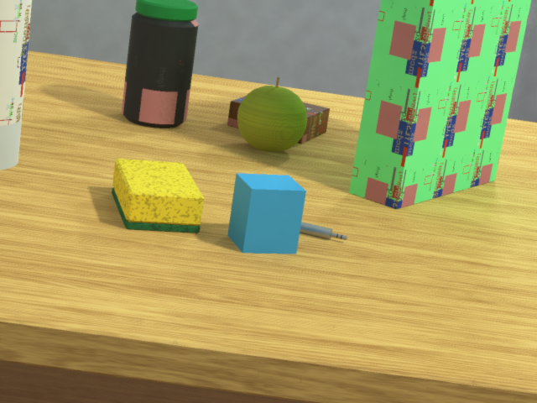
Along the viewing direction, how far away is the plug at (320, 232)?
A: 177.1 centimetres B: 105.2 centimetres

B

please estimate depth for the sponge at (157, 196)
A: 45.8 centimetres B: 220.7 centimetres C: 484.4 centimetres D: 100.5 centimetres

D

How far off is the jar at (160, 63) from the block at (266, 213)?
A: 207.7 centimetres B: 63.9 centimetres C: 35.5 centimetres D: 115.2 centimetres

C

